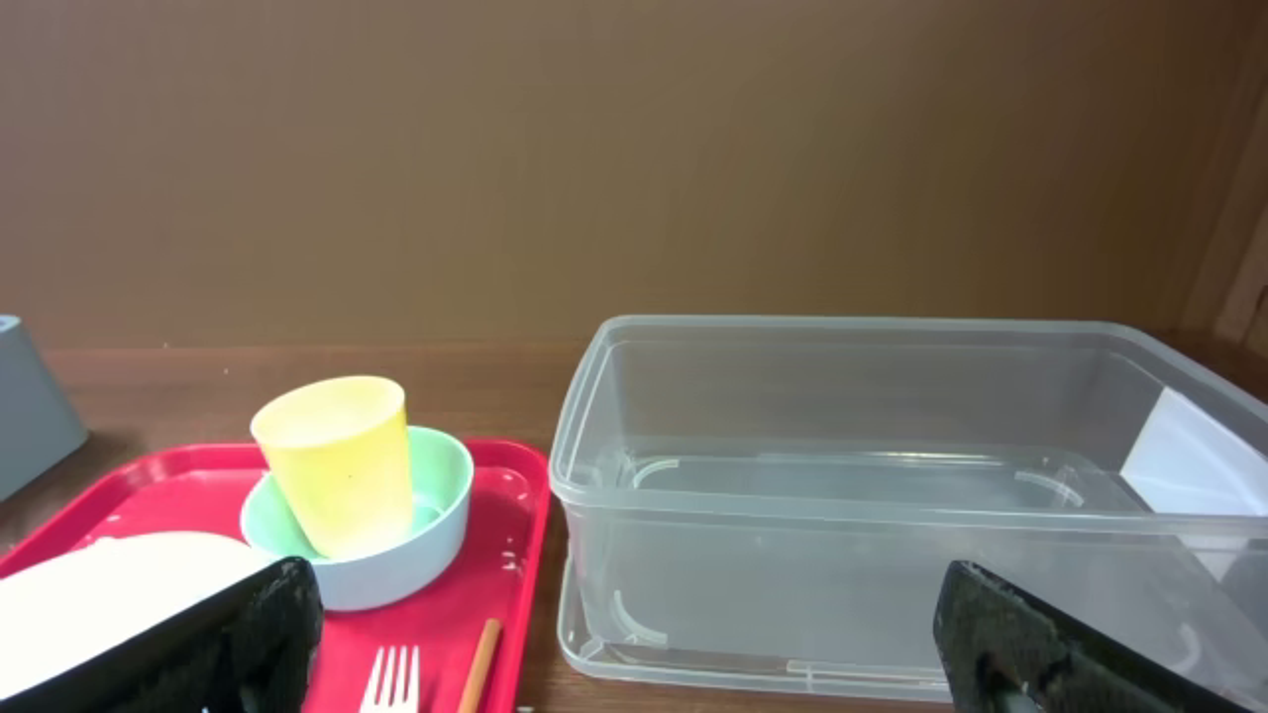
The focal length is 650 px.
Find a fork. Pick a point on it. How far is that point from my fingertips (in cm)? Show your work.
Where the fingertips would meet: at (626, 590), depth ≈ 9.5 cm
Fork: at (385, 682), depth ≈ 28.6 cm
Forward = object depth - fingertip depth = 28.6 - 9.5 = 19.1 cm
Right of the fingertips ≈ -10.9 cm
Down from the fingertips ≈ 11.2 cm
Total distance = sqrt(forward^2 + right^2 + down^2) = sqrt(19.1^2 + (-10.9)^2 + 11.2^2) = 24.7 cm
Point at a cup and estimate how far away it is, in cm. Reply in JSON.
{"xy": [327, 428], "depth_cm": 33.2}
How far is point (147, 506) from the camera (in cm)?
41.2
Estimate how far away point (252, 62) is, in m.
0.531
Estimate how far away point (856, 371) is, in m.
0.406
